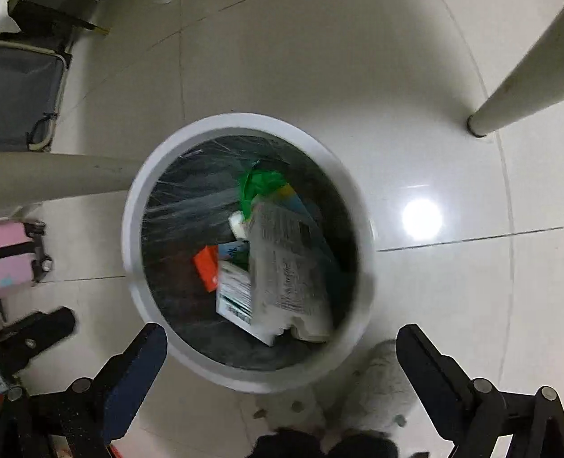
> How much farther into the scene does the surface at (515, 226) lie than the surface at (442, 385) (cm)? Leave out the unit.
24.8
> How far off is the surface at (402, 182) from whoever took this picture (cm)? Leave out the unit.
37.1
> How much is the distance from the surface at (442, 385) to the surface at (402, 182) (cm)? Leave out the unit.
34.9
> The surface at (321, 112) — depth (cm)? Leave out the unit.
39.8
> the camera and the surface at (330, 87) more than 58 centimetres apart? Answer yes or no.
No.
